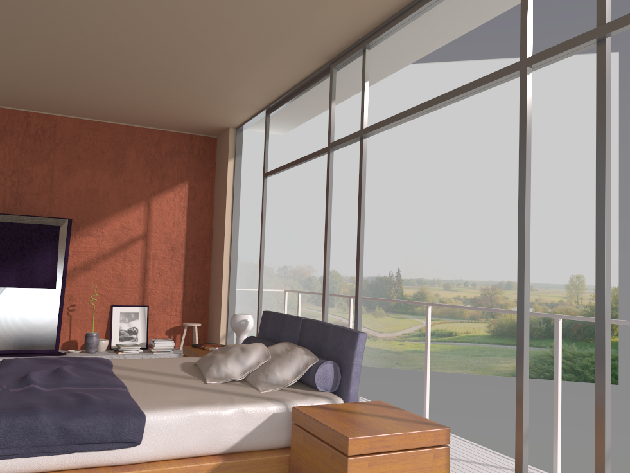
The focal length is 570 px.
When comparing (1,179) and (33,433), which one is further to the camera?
(1,179)

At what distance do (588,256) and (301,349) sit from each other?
826 inches

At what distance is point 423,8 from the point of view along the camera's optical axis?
12.6 feet

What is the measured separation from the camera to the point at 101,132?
724cm

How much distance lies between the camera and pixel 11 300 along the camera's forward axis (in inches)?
248

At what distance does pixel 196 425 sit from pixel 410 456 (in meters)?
1.09

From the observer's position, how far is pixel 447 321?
2289 cm

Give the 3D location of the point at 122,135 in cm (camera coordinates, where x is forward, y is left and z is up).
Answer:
(735, 248, 131)

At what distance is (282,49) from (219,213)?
3205mm

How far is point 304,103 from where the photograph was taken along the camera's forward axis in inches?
247

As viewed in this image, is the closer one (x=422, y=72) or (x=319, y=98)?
(x=319, y=98)

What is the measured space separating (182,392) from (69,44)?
3239mm

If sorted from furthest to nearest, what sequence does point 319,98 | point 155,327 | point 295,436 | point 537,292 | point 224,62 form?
point 537,292 → point 155,327 → point 319,98 → point 224,62 → point 295,436

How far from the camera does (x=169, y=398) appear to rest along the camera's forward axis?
10.3 feet

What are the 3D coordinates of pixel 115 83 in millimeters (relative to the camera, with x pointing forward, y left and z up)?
(5806, 2030, 1555)

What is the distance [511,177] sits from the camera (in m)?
22.7

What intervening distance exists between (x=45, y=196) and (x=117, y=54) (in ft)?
8.79

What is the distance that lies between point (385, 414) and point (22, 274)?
16.5 ft

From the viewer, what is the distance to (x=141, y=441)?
277cm

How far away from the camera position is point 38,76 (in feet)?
18.6

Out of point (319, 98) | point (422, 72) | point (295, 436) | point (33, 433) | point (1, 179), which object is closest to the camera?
point (33, 433)

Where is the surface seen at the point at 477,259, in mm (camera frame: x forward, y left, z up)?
(22794, -6492, -938)

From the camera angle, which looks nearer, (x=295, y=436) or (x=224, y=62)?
(x=295, y=436)
